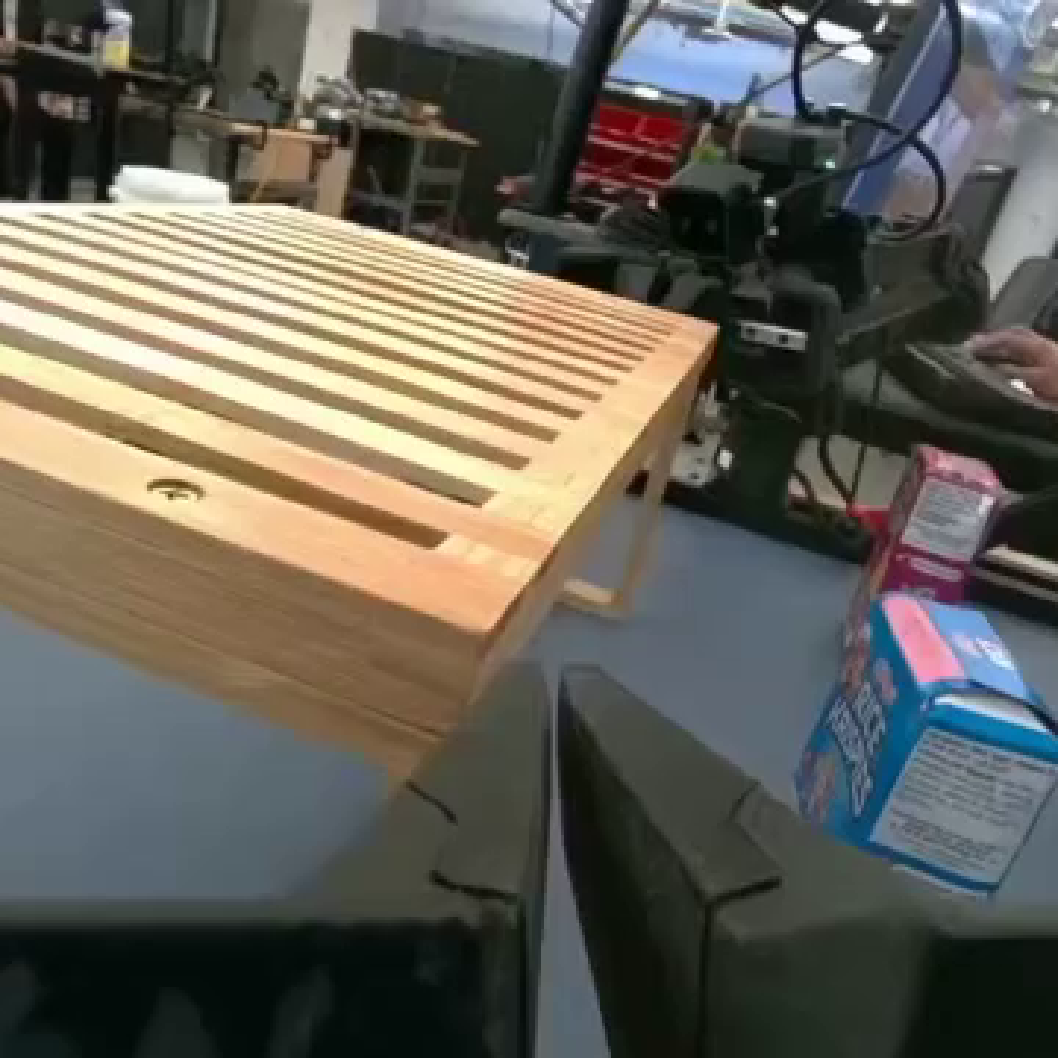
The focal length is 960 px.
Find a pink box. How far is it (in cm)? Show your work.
Position in the image: (944, 504)
Opposite edges: (883, 535), (967, 569)
Apparent size = √((967 - 883)² + (569 - 535)²) = 91 px
Physical size ≈ 4.6 cm
Distance from the camera = focal length · physical size / apparent size = 960 · 4.6 / 91 = 48.5 cm
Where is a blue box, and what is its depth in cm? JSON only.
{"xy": [938, 753], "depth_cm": 24.8}
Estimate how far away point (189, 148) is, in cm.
429.2
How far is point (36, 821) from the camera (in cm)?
30.5
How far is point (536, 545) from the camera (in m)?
0.156
